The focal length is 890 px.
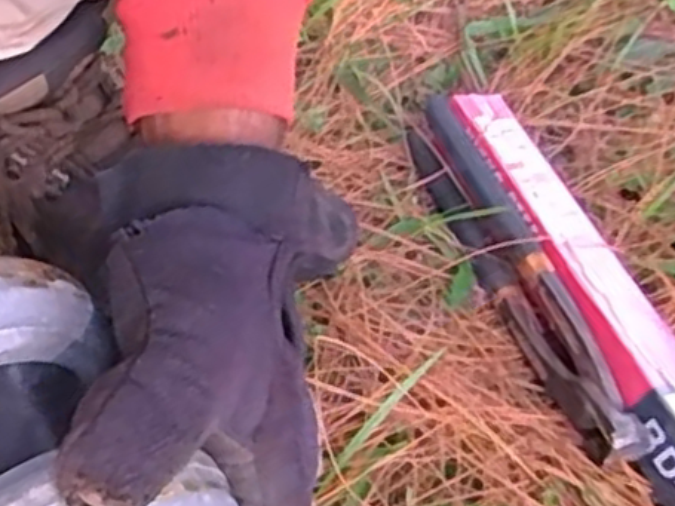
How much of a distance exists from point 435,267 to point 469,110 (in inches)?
3.70

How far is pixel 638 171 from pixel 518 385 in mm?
157

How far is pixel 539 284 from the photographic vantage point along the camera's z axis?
45.7cm

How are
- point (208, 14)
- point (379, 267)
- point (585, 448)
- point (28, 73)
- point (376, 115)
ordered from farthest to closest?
point (376, 115) > point (379, 267) > point (585, 448) > point (28, 73) > point (208, 14)

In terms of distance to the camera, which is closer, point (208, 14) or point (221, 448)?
point (221, 448)

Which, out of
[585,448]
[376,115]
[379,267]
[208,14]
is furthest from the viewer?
[376,115]

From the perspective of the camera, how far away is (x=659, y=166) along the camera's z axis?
1.746 ft

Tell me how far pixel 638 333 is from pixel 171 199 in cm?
24.4

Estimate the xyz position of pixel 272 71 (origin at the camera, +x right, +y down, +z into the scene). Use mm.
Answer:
(-24, -64, 325)

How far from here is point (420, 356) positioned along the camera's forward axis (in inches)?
17.13

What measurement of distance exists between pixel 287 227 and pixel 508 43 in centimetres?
33.9

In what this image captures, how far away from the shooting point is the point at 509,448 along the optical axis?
0.416m

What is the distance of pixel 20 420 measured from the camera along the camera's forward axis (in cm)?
27.0

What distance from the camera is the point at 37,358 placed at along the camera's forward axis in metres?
0.287

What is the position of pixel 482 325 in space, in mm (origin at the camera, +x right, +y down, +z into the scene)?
(71, 38, 471)

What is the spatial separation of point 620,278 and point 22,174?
298 millimetres

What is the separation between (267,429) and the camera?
288mm

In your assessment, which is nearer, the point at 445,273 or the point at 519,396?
the point at 519,396

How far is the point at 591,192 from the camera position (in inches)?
20.64

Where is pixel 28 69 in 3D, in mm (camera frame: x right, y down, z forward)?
(-134, -81, 377)

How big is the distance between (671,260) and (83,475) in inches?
14.07

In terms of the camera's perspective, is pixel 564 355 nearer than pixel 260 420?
No

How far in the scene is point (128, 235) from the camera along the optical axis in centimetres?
29.3
